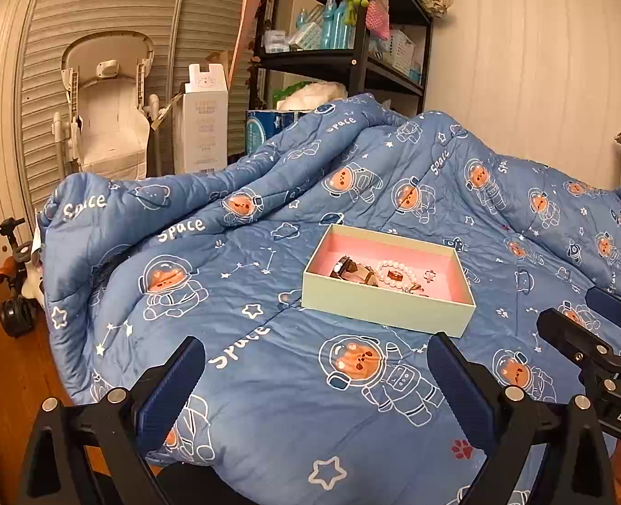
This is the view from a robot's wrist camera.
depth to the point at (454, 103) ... 1194 millimeters
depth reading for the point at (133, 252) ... 330 millimeters
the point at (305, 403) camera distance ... 202 millimeters
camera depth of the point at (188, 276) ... 321 millimeters
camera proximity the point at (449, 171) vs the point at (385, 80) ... The point at (449, 171)
